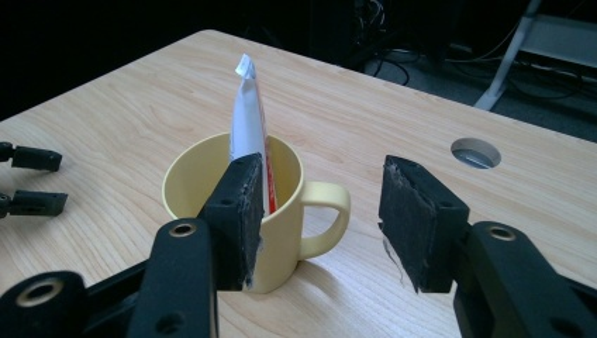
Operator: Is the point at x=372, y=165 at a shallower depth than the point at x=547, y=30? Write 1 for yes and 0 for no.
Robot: 1
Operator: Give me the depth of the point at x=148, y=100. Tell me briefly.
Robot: About 44.3 centimetres.
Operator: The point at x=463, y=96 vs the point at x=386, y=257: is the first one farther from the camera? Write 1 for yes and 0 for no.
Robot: 1
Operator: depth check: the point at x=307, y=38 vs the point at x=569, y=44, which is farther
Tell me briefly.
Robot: The point at x=307, y=38 is farther.
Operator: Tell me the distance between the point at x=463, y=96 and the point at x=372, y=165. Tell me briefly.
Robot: They're about 142.5 centimetres apart.
